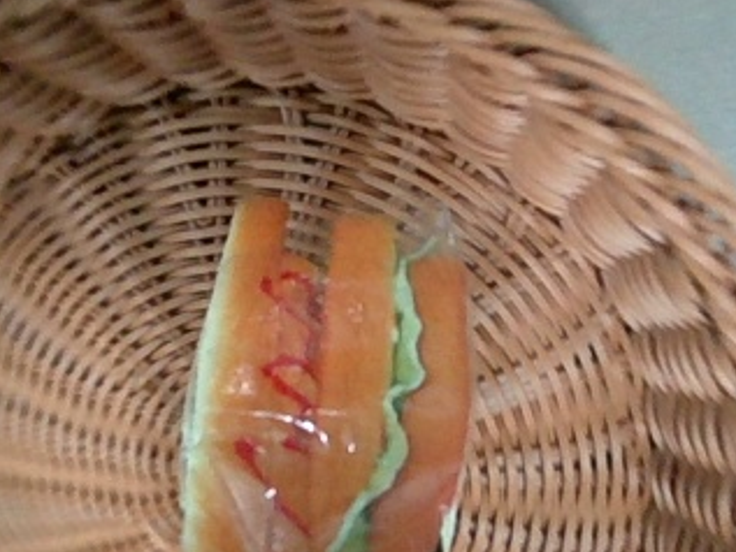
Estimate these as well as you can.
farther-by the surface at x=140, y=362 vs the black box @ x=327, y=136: Not visible.
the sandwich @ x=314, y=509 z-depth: 12.5 centimetres.
